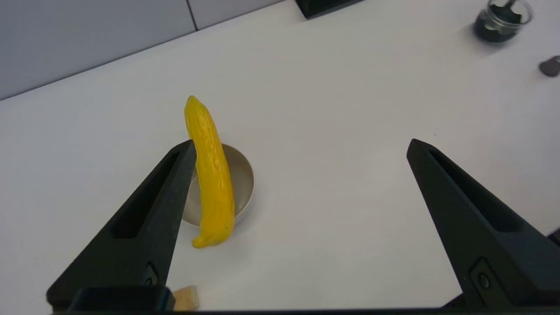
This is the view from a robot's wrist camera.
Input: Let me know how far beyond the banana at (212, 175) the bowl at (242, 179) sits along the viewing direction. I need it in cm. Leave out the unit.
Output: 7.7
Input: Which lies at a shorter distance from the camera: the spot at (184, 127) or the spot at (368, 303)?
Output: spot at (368, 303)
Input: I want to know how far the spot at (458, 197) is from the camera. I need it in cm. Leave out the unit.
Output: 8.5
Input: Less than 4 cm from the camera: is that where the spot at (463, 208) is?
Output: no
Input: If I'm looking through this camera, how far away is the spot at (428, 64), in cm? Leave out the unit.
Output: 48.1
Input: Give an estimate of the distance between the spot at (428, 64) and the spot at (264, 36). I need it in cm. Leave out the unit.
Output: 29.3
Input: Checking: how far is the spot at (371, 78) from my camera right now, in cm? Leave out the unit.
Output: 47.8
